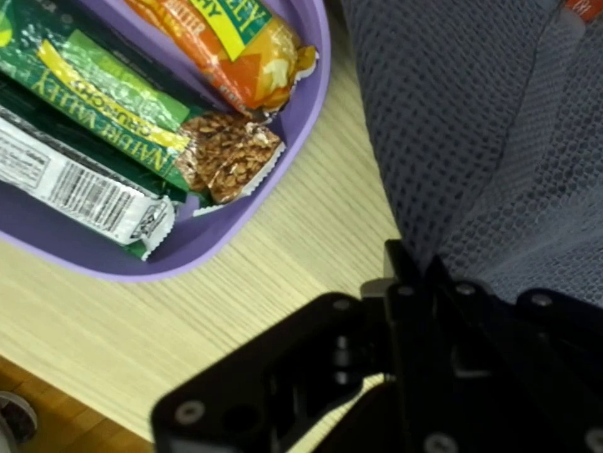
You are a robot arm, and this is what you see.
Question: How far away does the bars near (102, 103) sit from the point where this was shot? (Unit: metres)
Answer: 0.198 m

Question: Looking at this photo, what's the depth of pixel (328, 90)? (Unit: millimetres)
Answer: 225 mm

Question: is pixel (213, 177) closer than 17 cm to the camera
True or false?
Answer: false

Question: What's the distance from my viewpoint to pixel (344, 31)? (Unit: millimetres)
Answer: 214 mm

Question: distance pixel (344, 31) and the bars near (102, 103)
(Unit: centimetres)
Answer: 11.3 cm

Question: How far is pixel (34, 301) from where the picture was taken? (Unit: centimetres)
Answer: 28.0 cm

